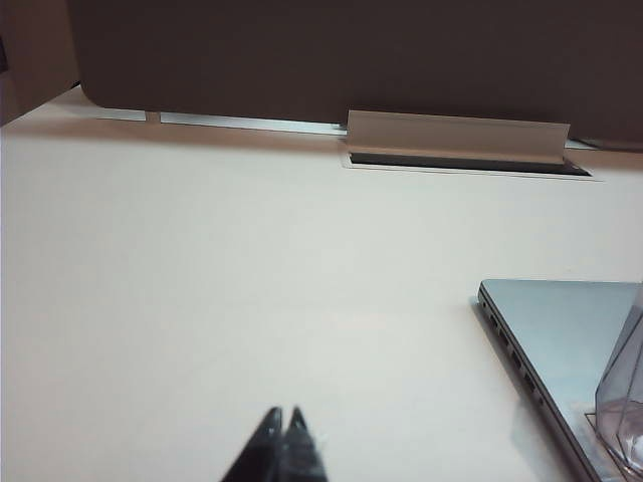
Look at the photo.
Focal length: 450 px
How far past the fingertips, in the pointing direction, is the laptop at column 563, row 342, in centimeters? 18.9
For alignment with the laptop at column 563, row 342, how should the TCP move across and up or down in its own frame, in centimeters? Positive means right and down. (17.4, 14.2)
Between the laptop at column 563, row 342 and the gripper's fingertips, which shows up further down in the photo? the gripper's fingertips
